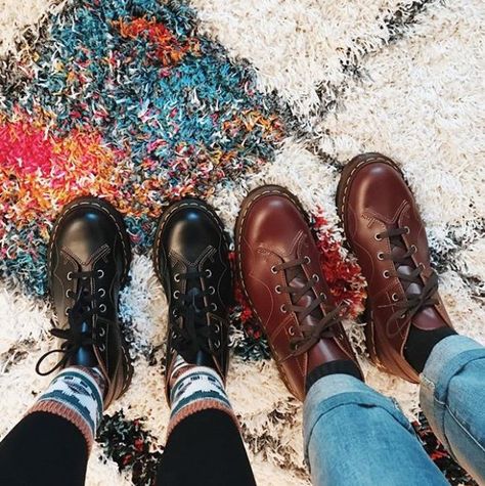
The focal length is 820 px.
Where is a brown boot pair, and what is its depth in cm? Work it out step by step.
Location: (307, 289)
Opposite edges: (297, 397), (381, 156)
Span in pixels = √((381 − 297)² + (397 − 156)²) = 255 px
Actual span ≈ 33.1 cm
Distance = focal length × actual span / span in pixels = 820 × 33.1 / 255 = 106.4 cm
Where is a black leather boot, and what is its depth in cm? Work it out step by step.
Location: (90, 292)
Opposite edges: (84, 197), (104, 406)
Span in pixels = √((104 − 84)² + (406 − 197)²) = 210 px
Actual span ≈ 26.8 cm
Distance = focal length × actual span / span in pixels = 820 × 26.8 / 210 = 104.6 cm
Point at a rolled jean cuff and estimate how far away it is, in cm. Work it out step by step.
Location: (343, 397)
Opposite edges: (304, 405), (393, 399)
Span in pixels = √((393 − 304)² + (405 − 399)²) = 89 px
Actual span ≈ 9.8 cm
Distance = focal length × actual span / span in pixels = 820 × 9.8 / 89 = 90.3 cm
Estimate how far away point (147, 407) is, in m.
1.070
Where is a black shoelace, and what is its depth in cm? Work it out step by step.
Location: (74, 325)
Opposite edges: (49, 373), (94, 272)
Span in pixels = √((94 − 49)² + (373 − 272)²) = 111 px
Actual span ≈ 13.9 cm
Distance = focal length × actual span / span in pixels = 820 × 13.9 / 111 = 102.7 cm
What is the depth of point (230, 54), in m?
1.027
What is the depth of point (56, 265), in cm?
104.7
